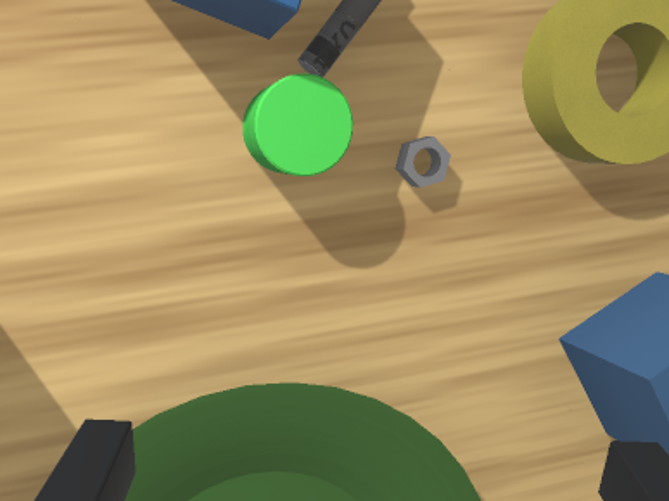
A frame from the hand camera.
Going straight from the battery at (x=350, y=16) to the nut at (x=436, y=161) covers 0.059m.
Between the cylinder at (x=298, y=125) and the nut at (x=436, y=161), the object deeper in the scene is the nut.
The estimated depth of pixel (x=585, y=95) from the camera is 0.237m.
